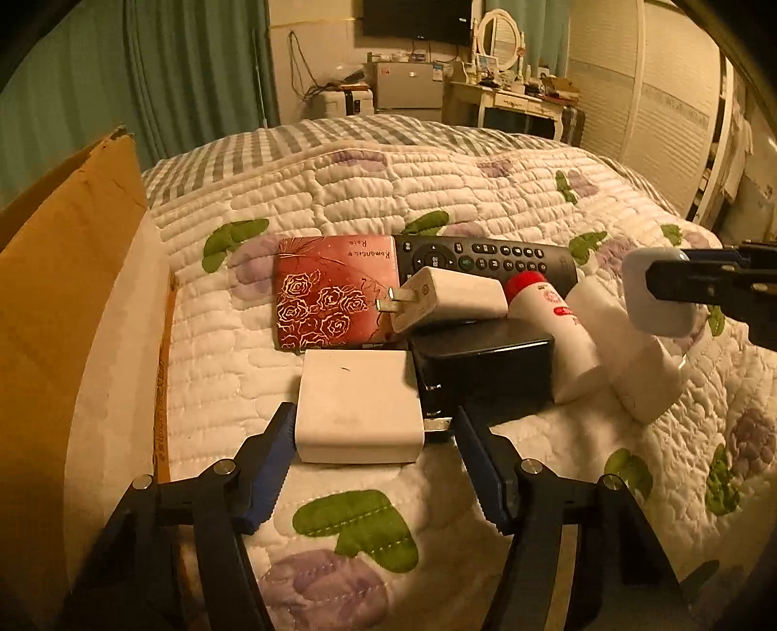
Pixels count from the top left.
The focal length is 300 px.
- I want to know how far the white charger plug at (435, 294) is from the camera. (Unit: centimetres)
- 12.7 centimetres
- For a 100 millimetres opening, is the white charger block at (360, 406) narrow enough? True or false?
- True
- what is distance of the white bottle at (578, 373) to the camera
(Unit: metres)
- 0.116 metres
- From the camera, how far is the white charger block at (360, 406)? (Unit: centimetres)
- 11.2 centimetres
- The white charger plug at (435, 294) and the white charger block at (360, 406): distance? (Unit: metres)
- 0.057 metres
